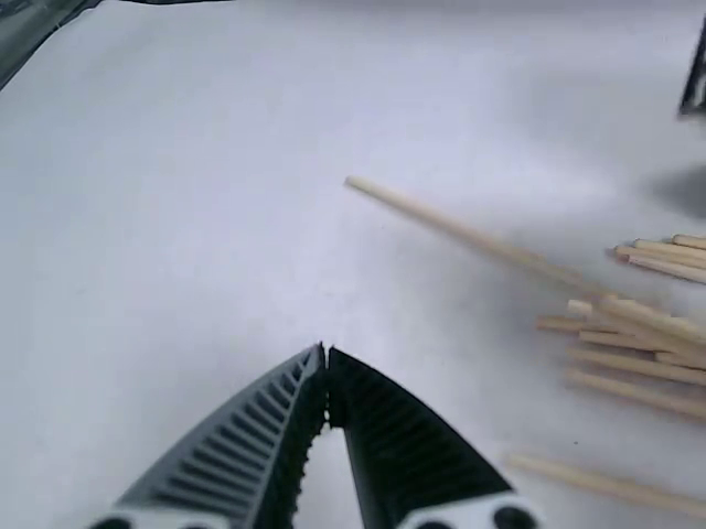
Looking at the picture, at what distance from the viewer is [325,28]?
36.2cm

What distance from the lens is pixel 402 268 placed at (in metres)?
0.23

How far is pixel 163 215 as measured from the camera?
27.4 cm

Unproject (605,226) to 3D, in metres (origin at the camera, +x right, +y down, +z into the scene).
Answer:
(0.117, -0.014, 0.224)

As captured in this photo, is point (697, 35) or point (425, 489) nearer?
point (425, 489)

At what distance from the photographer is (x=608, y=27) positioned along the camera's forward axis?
0.990 feet

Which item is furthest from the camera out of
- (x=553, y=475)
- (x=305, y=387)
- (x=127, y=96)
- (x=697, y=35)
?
(x=127, y=96)

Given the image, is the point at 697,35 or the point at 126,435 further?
the point at 697,35

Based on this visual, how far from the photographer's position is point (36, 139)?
34.7 cm

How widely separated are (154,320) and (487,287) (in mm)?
153

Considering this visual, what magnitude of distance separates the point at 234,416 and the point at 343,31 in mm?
318

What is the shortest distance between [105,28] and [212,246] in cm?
28.7

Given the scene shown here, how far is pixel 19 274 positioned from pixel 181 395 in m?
0.13

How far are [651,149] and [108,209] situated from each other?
0.29 meters

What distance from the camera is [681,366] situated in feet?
0.61

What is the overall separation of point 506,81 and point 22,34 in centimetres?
43.9

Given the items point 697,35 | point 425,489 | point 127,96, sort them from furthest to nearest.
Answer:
point 127,96 → point 697,35 → point 425,489

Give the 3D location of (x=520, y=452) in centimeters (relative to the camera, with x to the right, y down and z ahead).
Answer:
(6.4, 7.0, 18.2)

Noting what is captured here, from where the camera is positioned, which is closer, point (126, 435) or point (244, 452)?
point (244, 452)

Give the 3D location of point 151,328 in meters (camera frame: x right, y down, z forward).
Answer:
(-0.089, 0.033, 0.235)

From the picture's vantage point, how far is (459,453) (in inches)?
3.71

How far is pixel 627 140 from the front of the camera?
0.25m

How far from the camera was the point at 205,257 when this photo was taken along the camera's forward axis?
25.2 cm
